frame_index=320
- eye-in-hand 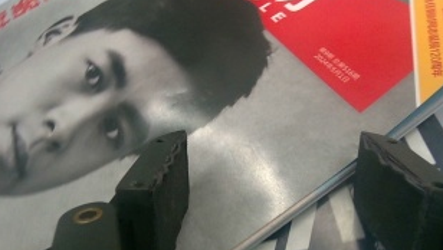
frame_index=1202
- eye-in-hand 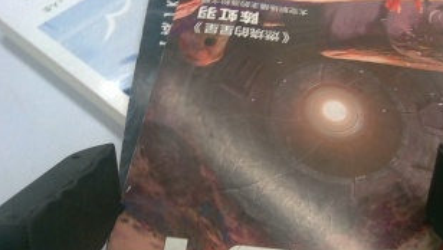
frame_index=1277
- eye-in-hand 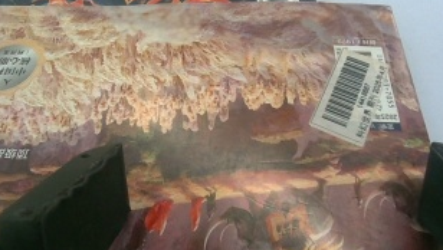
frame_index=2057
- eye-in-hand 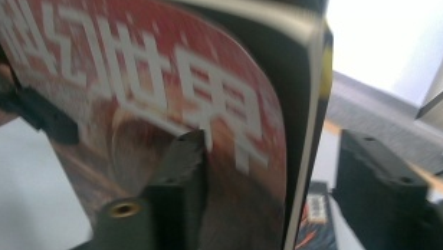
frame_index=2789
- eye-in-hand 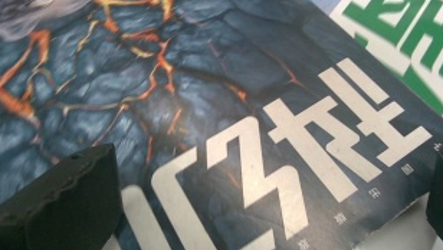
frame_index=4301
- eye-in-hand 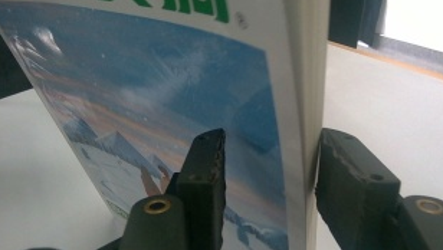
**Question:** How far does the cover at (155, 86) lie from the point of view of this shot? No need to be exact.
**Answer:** 0.11m

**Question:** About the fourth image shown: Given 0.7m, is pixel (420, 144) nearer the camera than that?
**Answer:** No

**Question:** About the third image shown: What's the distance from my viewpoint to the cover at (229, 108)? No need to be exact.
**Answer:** 0.12m

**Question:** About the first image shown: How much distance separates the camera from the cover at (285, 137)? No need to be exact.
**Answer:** 0.10m

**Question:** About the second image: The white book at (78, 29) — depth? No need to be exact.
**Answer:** 0.15m

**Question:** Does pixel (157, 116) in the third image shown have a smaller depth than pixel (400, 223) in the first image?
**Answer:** No

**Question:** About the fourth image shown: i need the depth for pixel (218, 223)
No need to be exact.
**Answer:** 0.14m

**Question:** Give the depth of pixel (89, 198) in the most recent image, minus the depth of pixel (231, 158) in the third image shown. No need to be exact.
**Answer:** 0.20m

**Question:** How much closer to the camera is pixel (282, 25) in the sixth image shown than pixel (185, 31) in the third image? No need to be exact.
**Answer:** 0.07m

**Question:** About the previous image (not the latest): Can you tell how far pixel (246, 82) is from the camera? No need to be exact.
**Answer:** 0.10m

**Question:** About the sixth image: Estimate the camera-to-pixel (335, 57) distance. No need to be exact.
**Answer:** 0.47m

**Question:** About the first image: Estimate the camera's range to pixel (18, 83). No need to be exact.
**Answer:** 0.16m

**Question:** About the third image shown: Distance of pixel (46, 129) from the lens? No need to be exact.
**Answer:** 0.12m

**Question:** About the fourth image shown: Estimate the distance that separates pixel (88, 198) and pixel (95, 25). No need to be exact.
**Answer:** 0.17m

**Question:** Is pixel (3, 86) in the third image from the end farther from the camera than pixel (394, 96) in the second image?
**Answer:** Yes

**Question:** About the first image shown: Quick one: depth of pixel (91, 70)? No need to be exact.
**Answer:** 0.14m

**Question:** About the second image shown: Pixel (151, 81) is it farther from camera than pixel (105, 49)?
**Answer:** No

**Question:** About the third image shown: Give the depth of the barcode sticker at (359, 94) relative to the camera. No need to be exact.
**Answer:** 0.11m

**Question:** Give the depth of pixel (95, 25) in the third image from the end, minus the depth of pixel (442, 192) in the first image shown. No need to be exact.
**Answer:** 0.08m

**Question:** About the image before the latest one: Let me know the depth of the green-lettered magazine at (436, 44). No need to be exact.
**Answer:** 0.12m

